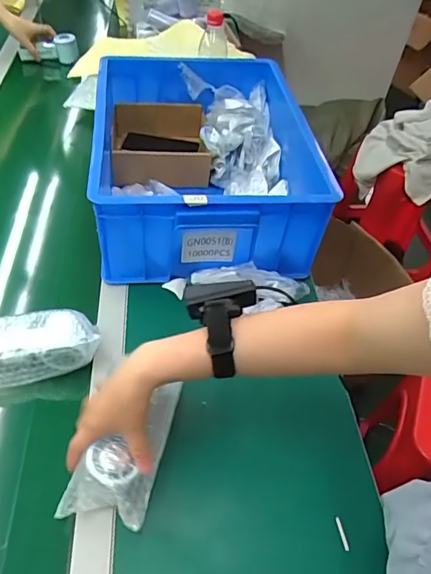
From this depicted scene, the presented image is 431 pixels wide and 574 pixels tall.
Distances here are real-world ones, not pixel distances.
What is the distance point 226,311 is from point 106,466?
0.649 ft

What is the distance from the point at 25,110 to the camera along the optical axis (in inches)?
52.59

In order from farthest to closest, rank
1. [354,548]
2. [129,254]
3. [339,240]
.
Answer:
[339,240]
[129,254]
[354,548]

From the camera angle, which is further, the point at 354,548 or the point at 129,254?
the point at 129,254

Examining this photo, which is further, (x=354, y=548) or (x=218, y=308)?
(x=354, y=548)

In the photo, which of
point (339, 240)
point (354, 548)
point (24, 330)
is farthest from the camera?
point (339, 240)

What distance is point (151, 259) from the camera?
2.284 ft

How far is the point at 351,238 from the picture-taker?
136.8cm

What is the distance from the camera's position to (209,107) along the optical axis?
0.937m

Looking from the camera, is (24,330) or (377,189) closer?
(24,330)

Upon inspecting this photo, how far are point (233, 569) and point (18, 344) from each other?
36.6 cm

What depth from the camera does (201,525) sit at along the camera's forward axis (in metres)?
0.498

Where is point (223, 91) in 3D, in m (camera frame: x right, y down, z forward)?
(0.014, -0.394, 0.954)

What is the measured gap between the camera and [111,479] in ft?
1.455

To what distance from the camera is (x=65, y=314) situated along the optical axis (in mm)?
590

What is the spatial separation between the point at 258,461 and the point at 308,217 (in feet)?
1.109

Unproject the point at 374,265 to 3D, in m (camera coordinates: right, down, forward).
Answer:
(0.489, -0.063, 1.467)

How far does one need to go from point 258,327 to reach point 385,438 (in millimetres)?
1089

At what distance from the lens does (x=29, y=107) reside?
1330 mm

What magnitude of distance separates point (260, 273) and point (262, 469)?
287mm

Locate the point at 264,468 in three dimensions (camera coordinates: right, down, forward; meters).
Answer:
(0.057, 0.215, 0.538)

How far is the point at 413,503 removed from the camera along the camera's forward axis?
0.458m

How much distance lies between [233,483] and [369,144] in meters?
1.174
